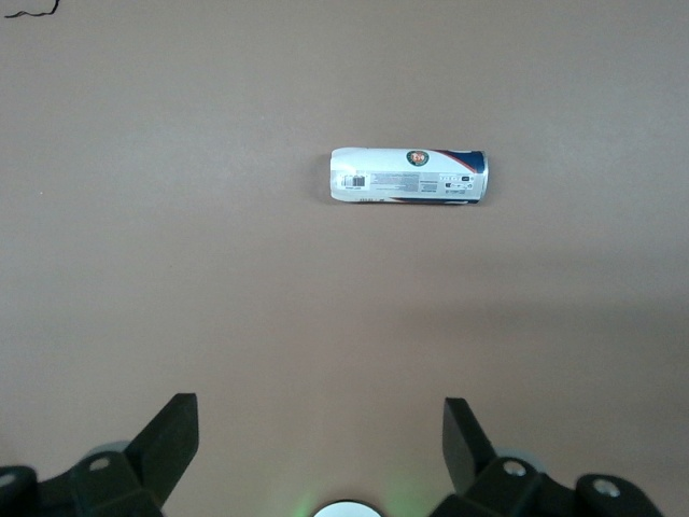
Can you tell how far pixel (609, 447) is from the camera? 68.4cm
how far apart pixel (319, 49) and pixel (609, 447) 78.3cm
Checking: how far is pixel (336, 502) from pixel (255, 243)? 46.5cm
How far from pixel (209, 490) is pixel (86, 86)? 68.6cm
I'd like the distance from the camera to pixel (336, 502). 71.6cm
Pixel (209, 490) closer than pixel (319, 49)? No
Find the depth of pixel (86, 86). 62.2cm
